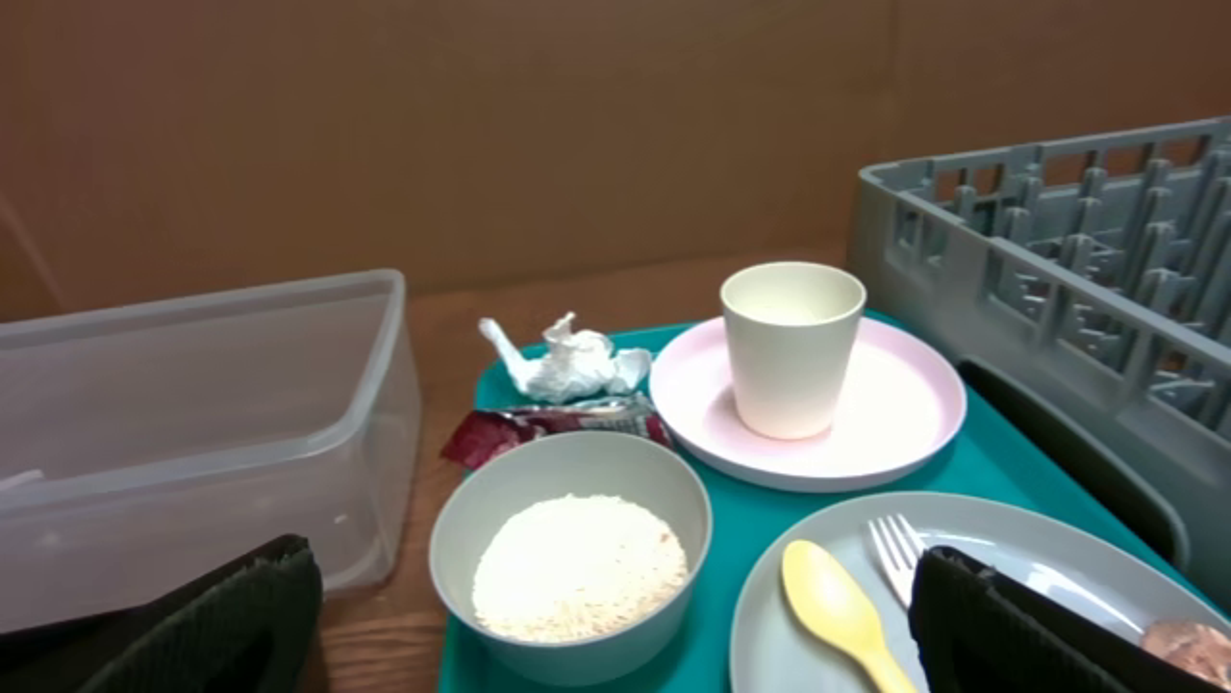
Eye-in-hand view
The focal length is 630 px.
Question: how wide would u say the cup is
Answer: 6.2 centimetres

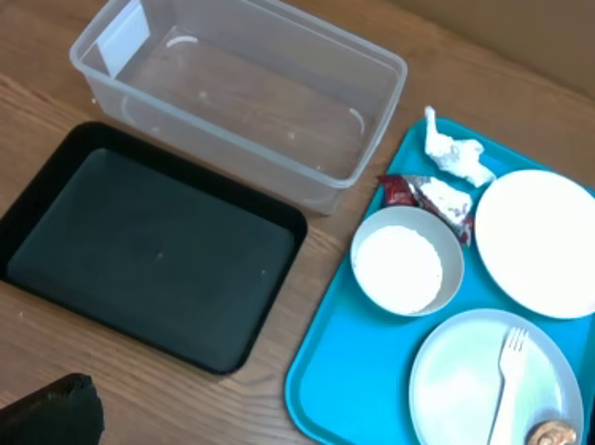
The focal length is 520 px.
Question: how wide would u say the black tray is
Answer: 18.8 centimetres

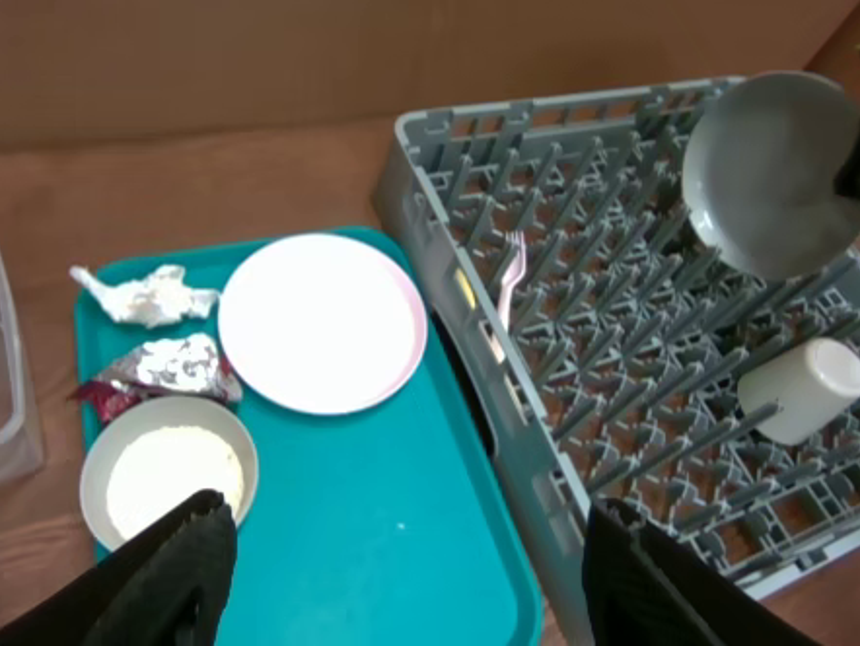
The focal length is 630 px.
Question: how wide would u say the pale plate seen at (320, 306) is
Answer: 18.7 centimetres

